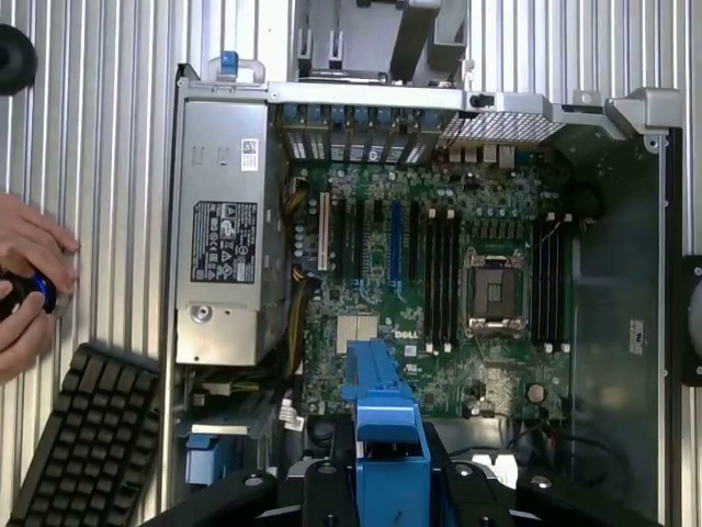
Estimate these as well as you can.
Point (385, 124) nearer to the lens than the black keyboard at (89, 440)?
Yes

